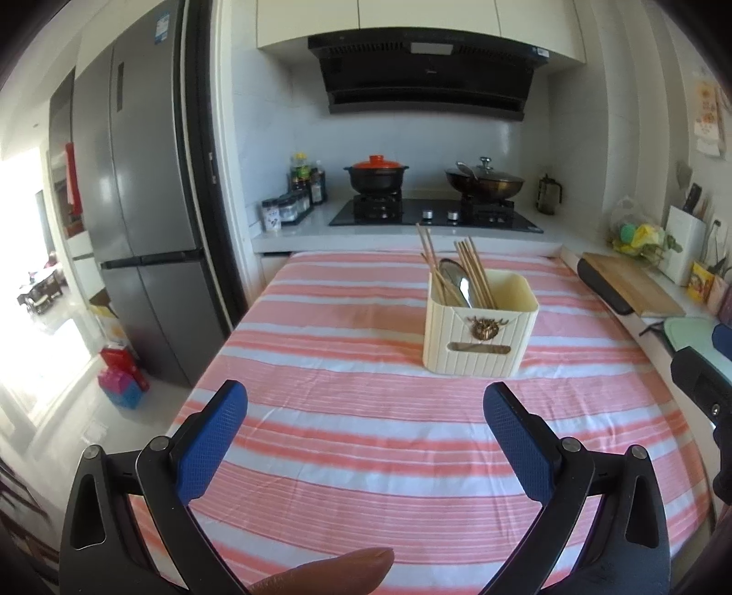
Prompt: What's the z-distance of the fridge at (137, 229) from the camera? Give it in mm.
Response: about 833 mm

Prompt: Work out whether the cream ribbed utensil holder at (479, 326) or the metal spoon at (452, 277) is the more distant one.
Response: the metal spoon

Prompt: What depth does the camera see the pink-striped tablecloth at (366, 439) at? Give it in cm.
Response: about 33.0 cm

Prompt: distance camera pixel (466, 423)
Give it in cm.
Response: about 33.6 cm

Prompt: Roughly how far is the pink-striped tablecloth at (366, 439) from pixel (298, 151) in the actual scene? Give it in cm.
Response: about 131.2 cm

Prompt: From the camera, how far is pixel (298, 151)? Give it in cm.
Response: about 121.4 cm

